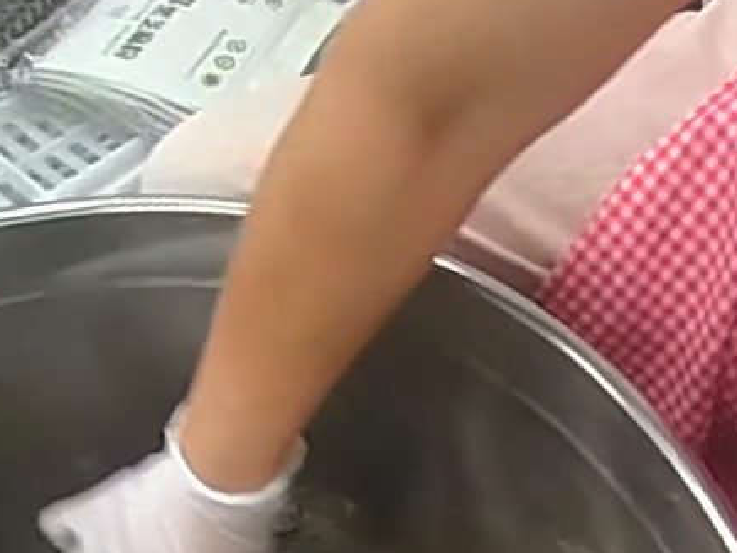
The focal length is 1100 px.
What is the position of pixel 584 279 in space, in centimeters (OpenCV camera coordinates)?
(10.8, 0.1, 54.5)

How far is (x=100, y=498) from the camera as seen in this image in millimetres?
541

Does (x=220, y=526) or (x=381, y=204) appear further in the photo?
(x=220, y=526)

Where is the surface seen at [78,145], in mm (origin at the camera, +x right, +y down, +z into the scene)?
(-178, -81, 683)

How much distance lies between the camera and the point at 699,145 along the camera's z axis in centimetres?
51.9

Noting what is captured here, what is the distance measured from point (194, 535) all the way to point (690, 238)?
269mm

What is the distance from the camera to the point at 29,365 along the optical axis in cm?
58.4

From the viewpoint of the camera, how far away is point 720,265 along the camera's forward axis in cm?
51.8

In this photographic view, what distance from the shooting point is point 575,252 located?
0.541m

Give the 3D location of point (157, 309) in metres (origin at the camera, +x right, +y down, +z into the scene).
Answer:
(-0.108, 0.017, 0.572)

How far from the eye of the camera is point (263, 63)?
68.9 cm

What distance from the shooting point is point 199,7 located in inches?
28.19

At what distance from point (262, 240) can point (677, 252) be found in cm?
23.8

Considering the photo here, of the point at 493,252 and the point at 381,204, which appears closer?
the point at 381,204

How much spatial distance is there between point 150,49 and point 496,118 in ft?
1.244

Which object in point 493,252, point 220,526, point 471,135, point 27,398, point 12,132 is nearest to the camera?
point 471,135

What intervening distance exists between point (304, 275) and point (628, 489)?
0.167m

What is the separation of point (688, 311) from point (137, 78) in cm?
35.0

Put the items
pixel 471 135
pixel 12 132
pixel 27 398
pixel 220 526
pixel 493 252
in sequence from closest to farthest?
pixel 471 135
pixel 220 526
pixel 493 252
pixel 27 398
pixel 12 132

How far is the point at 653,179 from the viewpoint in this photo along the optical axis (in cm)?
52.6

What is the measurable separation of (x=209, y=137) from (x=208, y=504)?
195 mm

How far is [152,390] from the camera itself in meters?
0.622

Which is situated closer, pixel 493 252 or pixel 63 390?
pixel 493 252
